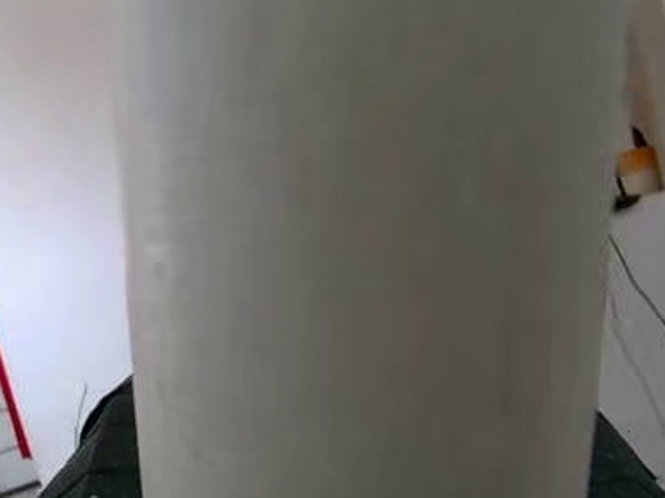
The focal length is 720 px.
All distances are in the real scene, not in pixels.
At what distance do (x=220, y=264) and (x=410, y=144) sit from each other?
0.053 feet

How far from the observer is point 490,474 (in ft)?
0.176

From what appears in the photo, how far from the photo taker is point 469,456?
0.173ft

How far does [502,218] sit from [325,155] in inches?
0.52

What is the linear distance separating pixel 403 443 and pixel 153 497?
2.1 centimetres

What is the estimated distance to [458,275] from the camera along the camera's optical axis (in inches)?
1.96

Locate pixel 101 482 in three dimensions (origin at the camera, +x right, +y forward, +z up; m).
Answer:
(-0.022, 0.065, -0.022)

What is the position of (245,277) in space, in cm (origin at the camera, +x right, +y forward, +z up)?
(-0.6, 5.1, -0.2)

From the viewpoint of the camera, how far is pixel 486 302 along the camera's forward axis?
0.051 metres

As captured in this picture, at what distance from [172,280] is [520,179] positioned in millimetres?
26

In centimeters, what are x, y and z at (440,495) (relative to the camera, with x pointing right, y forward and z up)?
(0.8, 5.3, -1.8)

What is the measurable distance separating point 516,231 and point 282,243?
1.6cm

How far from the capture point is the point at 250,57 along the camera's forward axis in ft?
0.159

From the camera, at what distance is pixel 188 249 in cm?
5.4

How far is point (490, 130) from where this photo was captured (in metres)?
0.049

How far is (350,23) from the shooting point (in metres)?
0.047

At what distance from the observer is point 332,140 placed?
48mm
